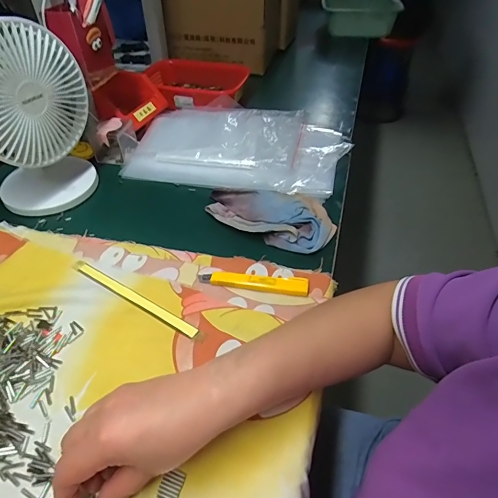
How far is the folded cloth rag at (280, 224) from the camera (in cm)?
50.7
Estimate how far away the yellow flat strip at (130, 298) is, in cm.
41.7
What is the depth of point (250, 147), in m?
0.60
